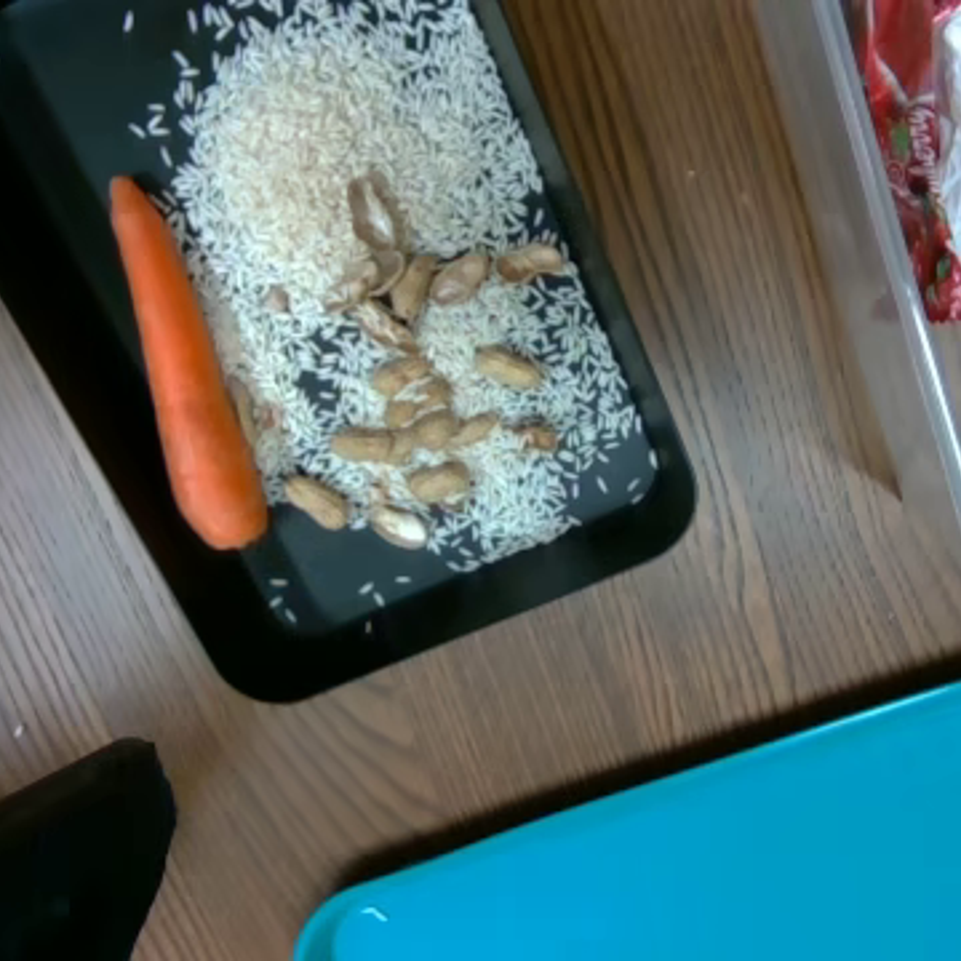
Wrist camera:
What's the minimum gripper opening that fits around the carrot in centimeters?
2
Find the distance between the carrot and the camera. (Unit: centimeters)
31
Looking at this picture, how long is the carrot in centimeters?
13
